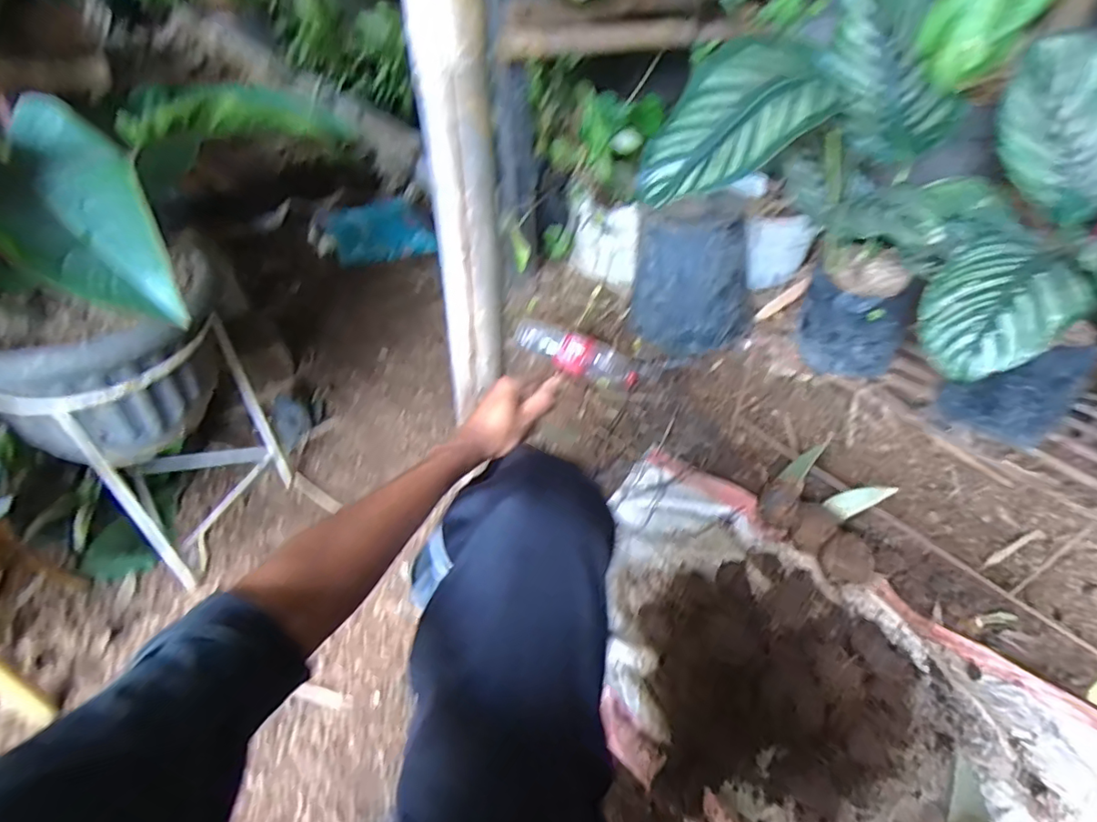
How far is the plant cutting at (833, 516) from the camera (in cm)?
96.6
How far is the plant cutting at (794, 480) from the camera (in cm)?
102.0
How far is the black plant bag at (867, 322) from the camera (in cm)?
86.3
